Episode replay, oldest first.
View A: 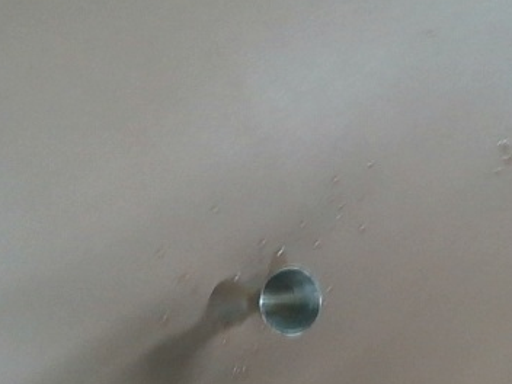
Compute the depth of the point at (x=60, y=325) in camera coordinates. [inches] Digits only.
17.4
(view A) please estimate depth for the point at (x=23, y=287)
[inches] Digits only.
17.2
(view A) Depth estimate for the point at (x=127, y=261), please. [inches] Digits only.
18.4
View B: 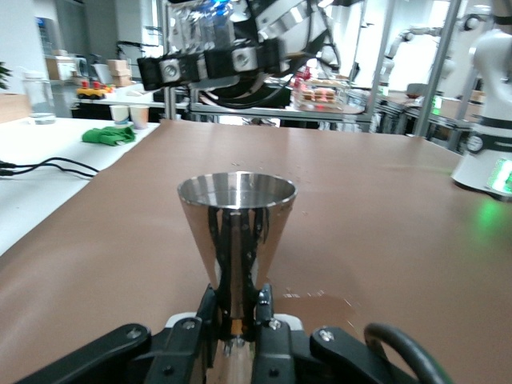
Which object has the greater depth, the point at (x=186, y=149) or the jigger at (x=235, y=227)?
point at (x=186, y=149)
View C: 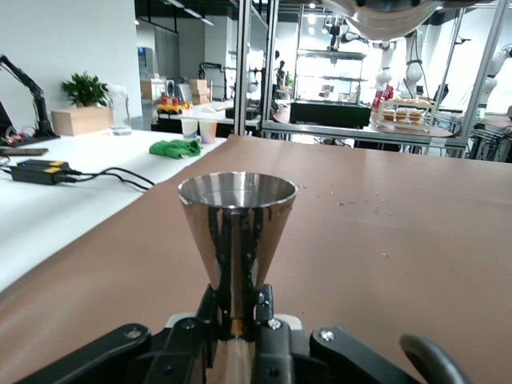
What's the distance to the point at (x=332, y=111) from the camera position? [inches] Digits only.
74.1
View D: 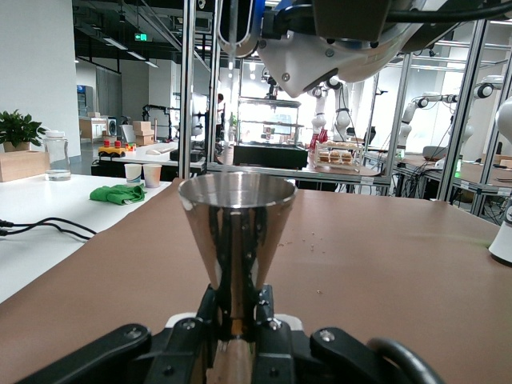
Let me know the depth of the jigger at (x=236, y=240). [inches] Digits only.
4.5
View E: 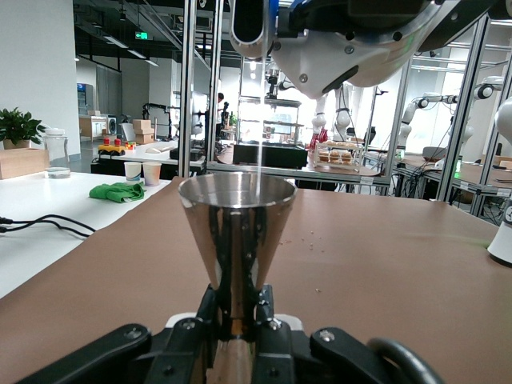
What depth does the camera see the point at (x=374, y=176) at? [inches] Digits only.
78.7
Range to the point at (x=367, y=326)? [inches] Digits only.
17.8
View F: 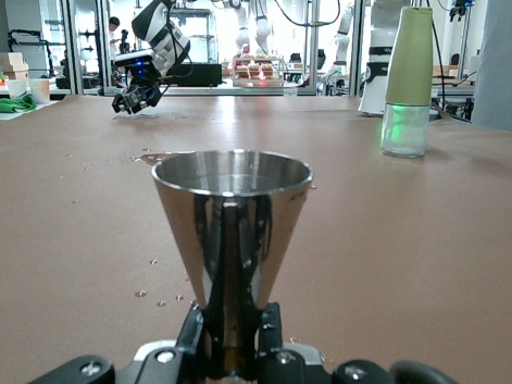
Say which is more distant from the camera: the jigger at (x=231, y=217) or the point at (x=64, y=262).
point at (x=64, y=262)
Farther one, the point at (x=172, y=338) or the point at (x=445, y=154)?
point at (x=445, y=154)
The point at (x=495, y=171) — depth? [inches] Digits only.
23.3
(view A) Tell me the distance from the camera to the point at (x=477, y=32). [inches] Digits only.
26.2
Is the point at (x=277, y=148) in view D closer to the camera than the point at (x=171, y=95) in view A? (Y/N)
N
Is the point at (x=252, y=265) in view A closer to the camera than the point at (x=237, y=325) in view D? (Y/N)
N
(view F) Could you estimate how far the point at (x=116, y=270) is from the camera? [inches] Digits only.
12.1
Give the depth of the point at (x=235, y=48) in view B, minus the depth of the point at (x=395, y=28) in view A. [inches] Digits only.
-13.7
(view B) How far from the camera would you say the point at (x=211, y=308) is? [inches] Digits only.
5.3
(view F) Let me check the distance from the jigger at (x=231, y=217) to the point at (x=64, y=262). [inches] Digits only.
10.0
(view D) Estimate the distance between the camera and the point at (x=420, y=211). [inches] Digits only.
45.5
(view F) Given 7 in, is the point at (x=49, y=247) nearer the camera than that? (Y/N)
N
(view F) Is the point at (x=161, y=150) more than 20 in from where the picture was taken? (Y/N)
Y
